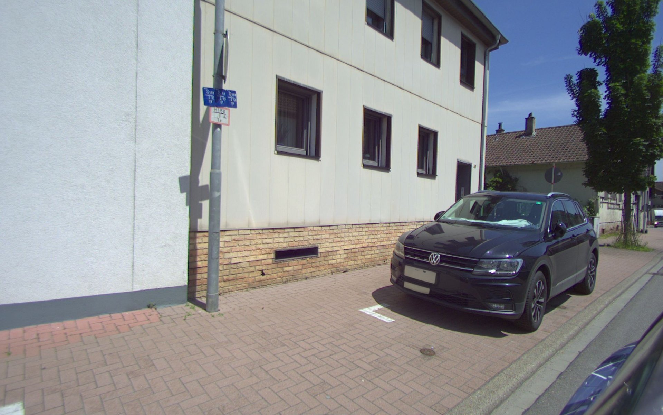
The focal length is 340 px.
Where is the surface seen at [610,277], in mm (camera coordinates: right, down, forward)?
(5907, 1476, 7144)

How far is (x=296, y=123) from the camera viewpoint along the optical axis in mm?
6310

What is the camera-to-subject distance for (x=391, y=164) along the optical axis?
7.30 meters

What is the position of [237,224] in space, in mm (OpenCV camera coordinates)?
(-1258, 288, 4783)

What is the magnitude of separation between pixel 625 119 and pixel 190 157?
49.1 feet

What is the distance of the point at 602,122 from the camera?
12655mm

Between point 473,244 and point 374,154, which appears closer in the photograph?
point 473,244

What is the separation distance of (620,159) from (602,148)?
0.89 metres

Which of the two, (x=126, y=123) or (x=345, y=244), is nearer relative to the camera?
(x=126, y=123)

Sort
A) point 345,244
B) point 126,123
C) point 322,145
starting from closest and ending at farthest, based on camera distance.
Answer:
point 126,123
point 322,145
point 345,244

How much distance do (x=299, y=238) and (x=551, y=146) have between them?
20276 millimetres

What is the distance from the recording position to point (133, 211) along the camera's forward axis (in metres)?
3.89

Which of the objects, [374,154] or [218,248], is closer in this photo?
[218,248]

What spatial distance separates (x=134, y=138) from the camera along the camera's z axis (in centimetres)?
389

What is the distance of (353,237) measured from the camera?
658cm

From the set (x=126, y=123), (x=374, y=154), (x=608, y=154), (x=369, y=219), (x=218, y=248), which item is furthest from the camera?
(x=608, y=154)

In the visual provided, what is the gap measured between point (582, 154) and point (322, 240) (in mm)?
18219

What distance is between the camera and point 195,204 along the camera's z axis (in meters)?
4.40

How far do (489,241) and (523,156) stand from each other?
19.3 metres

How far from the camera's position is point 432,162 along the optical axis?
885 cm

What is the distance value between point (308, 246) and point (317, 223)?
0.39 m

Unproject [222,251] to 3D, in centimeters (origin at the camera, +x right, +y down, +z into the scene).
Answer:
(-141, 62, 464)

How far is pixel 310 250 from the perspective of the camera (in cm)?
605
